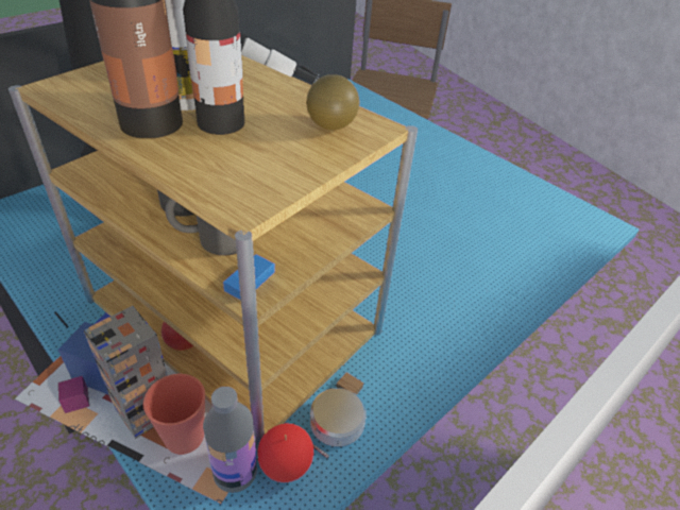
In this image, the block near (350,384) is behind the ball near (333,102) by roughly 23.8 cm.
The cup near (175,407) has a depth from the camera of 80.2 cm.
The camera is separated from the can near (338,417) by 80.9 cm.
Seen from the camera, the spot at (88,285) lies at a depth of 96.2 cm.
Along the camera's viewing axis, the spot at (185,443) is 76.0 cm out.
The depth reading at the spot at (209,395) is 84.6 cm.
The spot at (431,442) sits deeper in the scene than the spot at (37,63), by 70.9 cm.
